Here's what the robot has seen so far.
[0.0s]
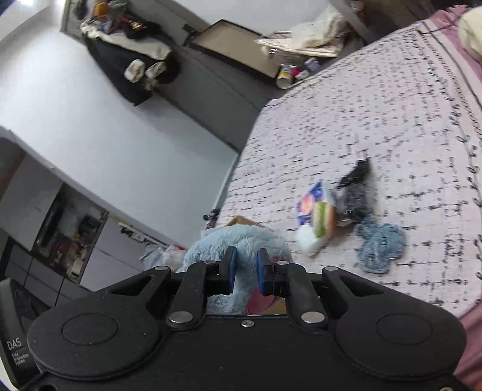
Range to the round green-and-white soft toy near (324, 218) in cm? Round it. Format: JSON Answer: {"value_cm": 26}
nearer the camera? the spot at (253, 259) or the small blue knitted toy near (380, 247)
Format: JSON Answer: {"value": "spot at (253, 259)"}
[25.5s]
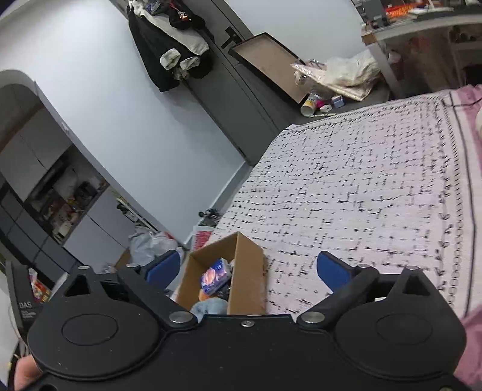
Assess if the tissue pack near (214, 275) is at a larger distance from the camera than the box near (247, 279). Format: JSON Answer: {"value": true}
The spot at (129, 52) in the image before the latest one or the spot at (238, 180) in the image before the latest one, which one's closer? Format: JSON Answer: {"value": "spot at (238, 180) in the image before the latest one"}
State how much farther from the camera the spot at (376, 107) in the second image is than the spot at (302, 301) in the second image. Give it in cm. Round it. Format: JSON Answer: {"value_cm": 23}
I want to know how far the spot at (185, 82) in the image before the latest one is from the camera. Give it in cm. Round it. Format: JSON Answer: {"value_cm": 136}
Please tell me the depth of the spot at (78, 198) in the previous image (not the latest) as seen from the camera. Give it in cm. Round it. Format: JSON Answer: {"value_cm": 226}
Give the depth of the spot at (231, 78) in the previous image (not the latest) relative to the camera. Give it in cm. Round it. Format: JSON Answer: {"value_cm": 126}
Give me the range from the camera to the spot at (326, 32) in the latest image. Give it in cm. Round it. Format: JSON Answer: {"value_cm": 83}
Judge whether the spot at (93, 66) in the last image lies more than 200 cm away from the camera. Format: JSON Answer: {"value": false}
